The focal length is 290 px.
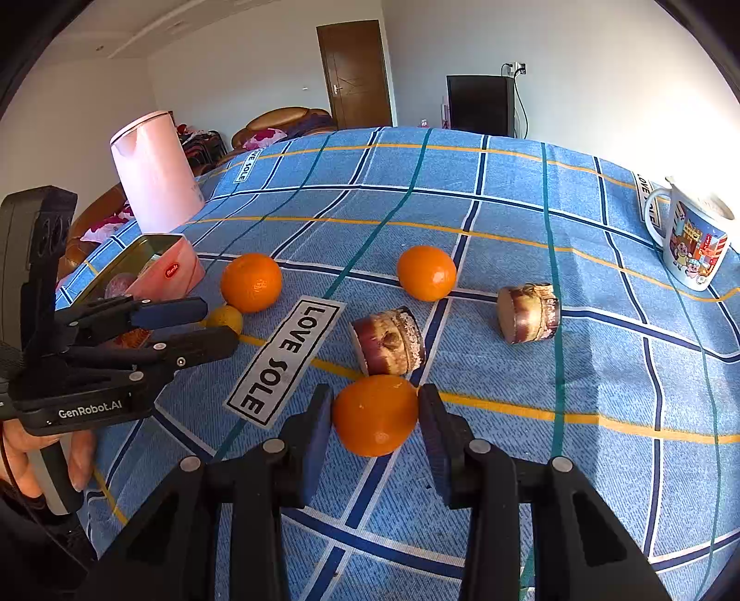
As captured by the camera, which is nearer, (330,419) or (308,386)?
(330,419)

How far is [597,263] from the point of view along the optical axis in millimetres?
187

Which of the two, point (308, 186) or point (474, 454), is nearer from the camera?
point (474, 454)

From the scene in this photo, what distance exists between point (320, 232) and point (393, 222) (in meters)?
0.072

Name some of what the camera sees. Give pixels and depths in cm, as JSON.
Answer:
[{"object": "orange", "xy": [375, 413], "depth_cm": 10.3}]

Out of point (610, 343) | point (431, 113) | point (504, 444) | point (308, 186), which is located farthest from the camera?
point (431, 113)

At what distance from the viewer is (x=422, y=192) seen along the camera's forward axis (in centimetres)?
29.9

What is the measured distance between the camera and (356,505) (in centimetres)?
10.4

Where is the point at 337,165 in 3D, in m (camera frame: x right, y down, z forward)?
(-0.050, -0.212, 0.352)

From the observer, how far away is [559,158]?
0.255 meters

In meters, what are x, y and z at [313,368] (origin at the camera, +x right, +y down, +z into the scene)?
(-0.034, 0.028, 0.158)

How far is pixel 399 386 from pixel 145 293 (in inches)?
9.02

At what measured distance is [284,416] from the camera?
0.457 feet

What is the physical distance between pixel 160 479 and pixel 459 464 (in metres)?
0.163

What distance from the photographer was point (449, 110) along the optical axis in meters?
1.625

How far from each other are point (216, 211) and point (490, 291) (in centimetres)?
41.4

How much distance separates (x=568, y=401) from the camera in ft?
0.383

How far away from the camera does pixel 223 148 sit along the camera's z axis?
316.0 cm
